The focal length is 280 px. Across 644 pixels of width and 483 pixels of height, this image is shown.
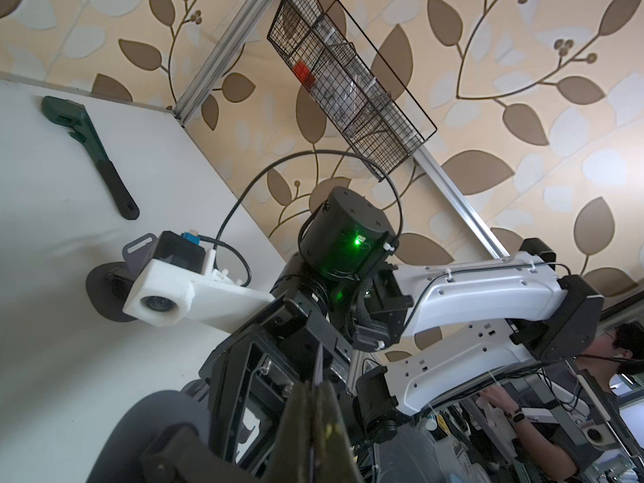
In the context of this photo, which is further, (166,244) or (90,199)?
(90,199)

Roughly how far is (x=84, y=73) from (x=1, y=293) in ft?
1.494

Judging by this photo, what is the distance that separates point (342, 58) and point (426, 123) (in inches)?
9.15

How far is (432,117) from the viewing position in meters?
0.649

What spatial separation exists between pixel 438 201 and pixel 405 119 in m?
0.195

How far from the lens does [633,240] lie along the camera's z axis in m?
0.606

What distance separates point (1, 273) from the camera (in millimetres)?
282

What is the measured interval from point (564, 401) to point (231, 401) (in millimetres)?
838

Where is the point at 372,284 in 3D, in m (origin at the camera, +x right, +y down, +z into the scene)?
(0.051, 0.041, 0.291)

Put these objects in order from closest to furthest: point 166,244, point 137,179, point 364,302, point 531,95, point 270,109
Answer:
point 166,244 → point 364,302 → point 137,179 → point 531,95 → point 270,109

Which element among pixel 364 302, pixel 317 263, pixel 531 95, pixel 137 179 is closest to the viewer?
pixel 317 263

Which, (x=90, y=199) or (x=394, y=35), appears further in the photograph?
(x=394, y=35)

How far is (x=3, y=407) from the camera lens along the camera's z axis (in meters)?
0.235

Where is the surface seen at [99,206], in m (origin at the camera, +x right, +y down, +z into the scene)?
(-0.333, -0.049, 0.413)

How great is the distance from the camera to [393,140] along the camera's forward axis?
0.654 m

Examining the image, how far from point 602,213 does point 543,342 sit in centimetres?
44.7

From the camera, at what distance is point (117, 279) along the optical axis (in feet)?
1.199

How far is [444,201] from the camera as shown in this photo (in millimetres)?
687

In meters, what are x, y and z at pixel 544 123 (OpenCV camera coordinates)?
(0.460, -0.229, 0.600)

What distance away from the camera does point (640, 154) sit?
0.573m

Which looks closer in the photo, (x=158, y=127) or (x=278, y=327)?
(x=278, y=327)

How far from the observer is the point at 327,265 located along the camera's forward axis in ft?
0.829

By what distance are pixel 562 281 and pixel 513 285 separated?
63 millimetres
